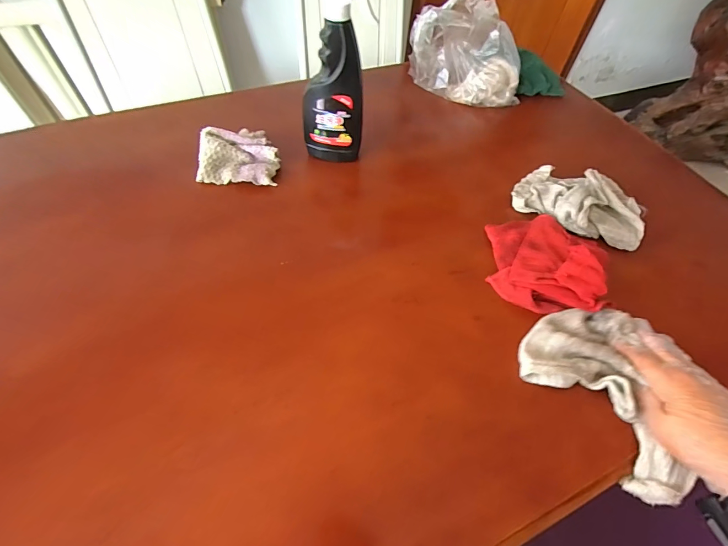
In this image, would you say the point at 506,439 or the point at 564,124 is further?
the point at 564,124

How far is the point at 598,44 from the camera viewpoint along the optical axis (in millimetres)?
1658

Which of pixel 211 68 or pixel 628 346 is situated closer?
pixel 628 346

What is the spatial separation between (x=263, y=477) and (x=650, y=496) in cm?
35.5

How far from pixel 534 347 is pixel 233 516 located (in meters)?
0.345

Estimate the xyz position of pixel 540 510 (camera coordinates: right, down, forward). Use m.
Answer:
(0.158, 0.213, 0.324)

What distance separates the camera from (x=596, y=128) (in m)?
0.692

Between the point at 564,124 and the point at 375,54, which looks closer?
the point at 564,124

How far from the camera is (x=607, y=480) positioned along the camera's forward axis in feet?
1.127

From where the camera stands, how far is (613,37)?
1654 millimetres

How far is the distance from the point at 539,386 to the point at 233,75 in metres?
1.192

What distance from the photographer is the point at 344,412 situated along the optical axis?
1.210ft

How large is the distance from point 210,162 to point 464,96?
0.480 metres

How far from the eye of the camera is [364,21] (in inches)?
42.73

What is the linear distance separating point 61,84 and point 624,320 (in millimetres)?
1468

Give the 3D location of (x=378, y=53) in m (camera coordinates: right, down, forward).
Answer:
(0.047, -0.711, 1.173)

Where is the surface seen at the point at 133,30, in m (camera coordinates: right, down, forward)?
(-0.610, -0.642, 0.958)

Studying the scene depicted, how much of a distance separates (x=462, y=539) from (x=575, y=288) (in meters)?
0.286

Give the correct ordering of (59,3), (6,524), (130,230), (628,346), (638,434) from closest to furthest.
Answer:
1. (6,524)
2. (638,434)
3. (628,346)
4. (130,230)
5. (59,3)

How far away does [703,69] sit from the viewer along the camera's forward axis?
1588mm

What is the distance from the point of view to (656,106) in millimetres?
1741

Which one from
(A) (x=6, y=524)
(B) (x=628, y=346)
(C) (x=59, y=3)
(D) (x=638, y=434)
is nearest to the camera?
(A) (x=6, y=524)

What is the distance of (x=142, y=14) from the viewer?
93.5cm
